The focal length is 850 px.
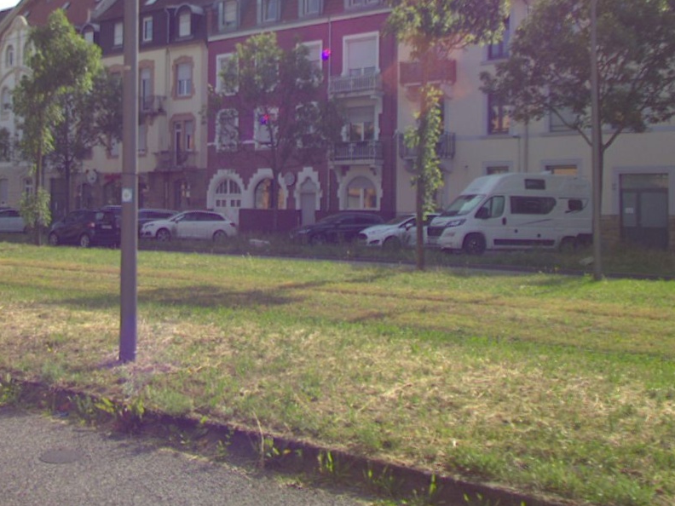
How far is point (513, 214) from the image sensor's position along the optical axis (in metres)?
28.7

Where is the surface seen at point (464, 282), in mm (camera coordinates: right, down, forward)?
(2139, 474, 15557)

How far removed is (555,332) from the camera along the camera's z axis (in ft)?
30.7

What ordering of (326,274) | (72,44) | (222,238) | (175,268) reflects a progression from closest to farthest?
(326,274) → (175,268) → (72,44) → (222,238)

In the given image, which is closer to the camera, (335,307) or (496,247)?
(335,307)

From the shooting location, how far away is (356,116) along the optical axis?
42755 mm

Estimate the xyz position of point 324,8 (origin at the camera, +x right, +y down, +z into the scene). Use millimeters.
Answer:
(-686, -12178, 43412)

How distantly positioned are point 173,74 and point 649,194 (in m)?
26.5

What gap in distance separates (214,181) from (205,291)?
35.6m

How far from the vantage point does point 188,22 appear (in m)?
48.7

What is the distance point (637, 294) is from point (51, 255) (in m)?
13.9

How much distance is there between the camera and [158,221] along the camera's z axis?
3498 cm

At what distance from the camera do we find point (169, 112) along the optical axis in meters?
49.3

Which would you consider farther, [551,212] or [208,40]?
[208,40]

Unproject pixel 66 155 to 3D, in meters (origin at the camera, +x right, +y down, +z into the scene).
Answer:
(-13.69, -4.75, 41.48)

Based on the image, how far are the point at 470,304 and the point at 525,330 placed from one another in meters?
2.41

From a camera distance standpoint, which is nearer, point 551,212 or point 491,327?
point 491,327

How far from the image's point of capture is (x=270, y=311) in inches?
399

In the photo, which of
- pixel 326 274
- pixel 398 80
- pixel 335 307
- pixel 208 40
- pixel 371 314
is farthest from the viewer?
pixel 208 40

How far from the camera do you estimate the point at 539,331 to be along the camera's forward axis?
31.2 feet

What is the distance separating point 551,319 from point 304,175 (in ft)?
113

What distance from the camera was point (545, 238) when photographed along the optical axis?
29.2 m

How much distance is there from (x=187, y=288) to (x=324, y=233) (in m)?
18.9
